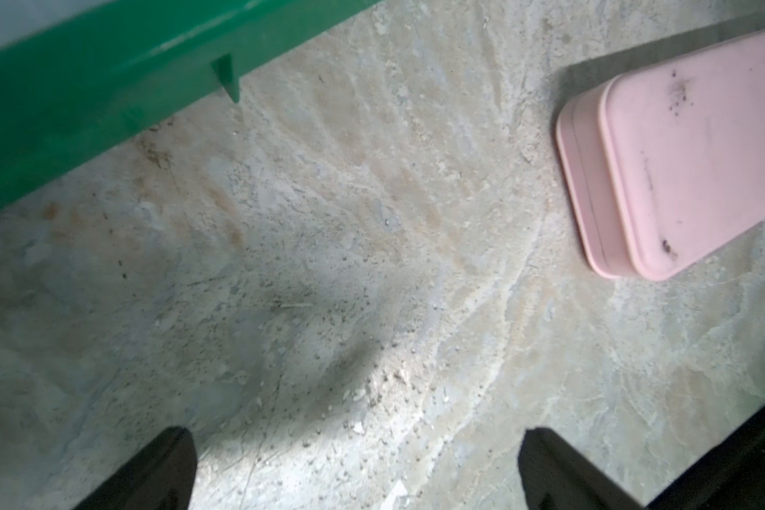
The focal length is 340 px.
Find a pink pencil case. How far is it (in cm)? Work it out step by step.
Pixel: (696, 143)
Edges: (681, 56), (737, 234)
Apparent size = sqrt((737 - 681)**2 + (234 - 56)**2) = 187 px
Physical size ~ 8.6 cm
Depth = focal length * physical size / apparent size = 340 * 8.6 / 187 = 15.6 cm
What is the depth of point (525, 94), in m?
0.168
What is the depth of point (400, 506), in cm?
14.4
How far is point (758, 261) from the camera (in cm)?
22.1
